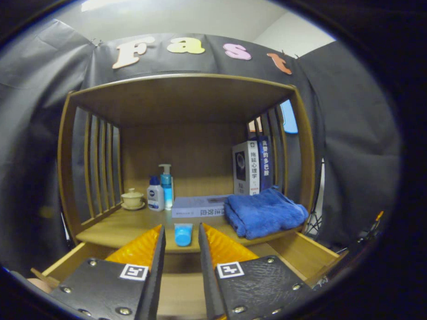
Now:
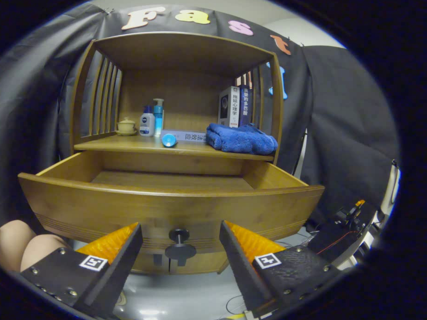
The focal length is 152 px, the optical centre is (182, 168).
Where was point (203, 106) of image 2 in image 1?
[216, 164]
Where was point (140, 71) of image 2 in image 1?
[140, 127]
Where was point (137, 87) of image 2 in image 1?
[139, 147]
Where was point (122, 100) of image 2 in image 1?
[124, 163]
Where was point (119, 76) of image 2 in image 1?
[115, 135]
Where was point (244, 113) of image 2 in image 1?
[266, 173]
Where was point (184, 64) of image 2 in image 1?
[188, 115]
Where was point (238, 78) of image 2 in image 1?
[250, 123]
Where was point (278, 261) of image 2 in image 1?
on the gripper
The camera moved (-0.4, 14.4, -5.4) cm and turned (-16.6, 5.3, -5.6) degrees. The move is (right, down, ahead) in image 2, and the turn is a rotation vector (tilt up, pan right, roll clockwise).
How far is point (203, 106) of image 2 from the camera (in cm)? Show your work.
Same point in image 1: (216, 164)
Lens distortion: too large to triangulate
Estimated depth ≈ 64.4 cm
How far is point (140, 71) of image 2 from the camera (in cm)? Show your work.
Same point in image 1: (140, 127)
Lens distortion: too large to triangulate
Estimated depth ≈ 55.6 cm
